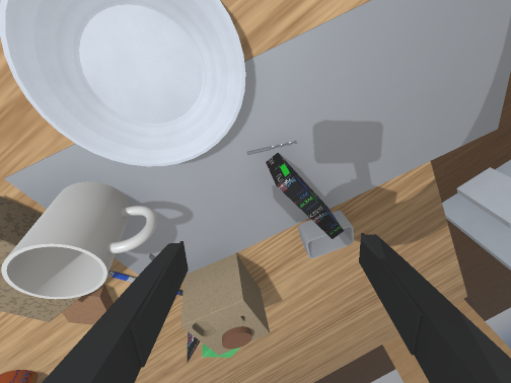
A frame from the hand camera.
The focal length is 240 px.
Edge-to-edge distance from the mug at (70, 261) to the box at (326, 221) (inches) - 4.8 inches
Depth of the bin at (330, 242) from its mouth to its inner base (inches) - 1.2 inches
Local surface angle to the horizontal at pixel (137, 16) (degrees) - 0°
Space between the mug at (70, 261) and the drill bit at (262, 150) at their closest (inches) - 4.4 inches
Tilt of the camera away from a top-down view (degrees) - 38°
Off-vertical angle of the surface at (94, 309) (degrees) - 74°
